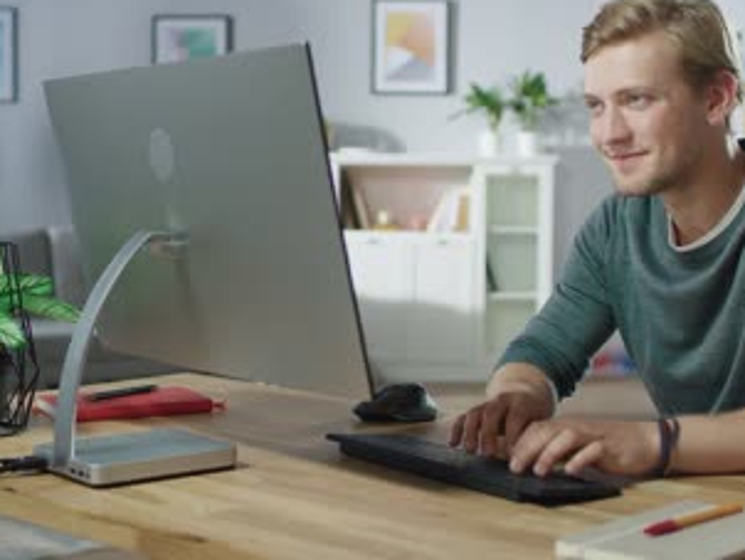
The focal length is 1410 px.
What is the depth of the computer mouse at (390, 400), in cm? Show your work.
Edge pixels: (353, 409), (437, 407)
True size across the view ~ 10.5 cm
Size in the image = sqrt((437 - 353)**2 + (409 - 407)**2) = 84 px
Depth = focal length * true size / size in the image = 1410 * 10.5 / 84 = 176.2 cm
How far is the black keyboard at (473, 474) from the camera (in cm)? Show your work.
Edge pixels: (325, 436), (604, 498)
True size across the view ~ 27.9 cm
Size in the image = sqrt((604 - 325)**2 + (498 - 436)**2) = 286 px
Depth = focal length * true size / size in the image = 1410 * 27.9 / 286 = 137.5 cm
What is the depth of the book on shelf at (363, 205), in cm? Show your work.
Edge pixels: (354, 187), (367, 229)
True size across the view ~ 22.2 cm
Size in the image = sqrt((367 - 354)**2 + (229 - 187)**2) = 44 px
Depth = focal length * true size / size in the image = 1410 * 22.2 / 44 = 711.4 cm
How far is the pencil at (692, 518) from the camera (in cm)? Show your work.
Edge pixels: (644, 533), (740, 505)
True size across the view ~ 8.1 cm
Size in the image = sqrt((740 - 644)**2 + (533 - 505)**2) = 100 px
Depth = focal length * true size / size in the image = 1410 * 8.1 / 100 = 114.2 cm
